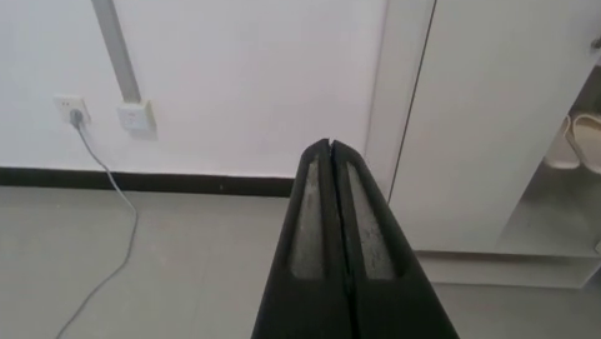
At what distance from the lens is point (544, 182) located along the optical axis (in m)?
1.081

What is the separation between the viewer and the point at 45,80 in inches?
38.54

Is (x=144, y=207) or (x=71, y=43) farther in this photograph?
(x=144, y=207)

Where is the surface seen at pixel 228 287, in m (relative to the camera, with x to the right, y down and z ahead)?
(-0.183, 0.292, 1.009)

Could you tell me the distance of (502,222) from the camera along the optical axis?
0.867 meters

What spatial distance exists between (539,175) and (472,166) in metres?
0.445

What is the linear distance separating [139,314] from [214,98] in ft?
1.790

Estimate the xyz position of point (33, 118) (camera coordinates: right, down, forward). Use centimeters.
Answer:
(-70.1, -13.4, 105.1)

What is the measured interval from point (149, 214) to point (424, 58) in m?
0.873

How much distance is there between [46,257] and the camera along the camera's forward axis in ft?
3.435

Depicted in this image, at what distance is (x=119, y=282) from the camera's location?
1.007 meters

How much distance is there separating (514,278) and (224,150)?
2.719 feet

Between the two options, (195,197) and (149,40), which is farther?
(195,197)

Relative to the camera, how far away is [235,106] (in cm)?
102.1

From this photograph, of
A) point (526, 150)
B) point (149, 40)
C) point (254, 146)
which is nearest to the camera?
point (526, 150)

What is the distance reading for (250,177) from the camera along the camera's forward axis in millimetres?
1168

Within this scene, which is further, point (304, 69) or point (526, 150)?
point (304, 69)

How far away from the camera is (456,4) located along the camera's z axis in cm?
55.6

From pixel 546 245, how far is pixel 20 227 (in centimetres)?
136.0

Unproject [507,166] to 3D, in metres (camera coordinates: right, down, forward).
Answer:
(0.385, -0.005, 0.763)

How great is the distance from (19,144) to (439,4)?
1.123 m

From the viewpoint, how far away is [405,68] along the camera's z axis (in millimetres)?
653

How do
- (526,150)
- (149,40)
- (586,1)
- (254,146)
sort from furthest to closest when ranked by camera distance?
(254,146) → (149,40) → (526,150) → (586,1)
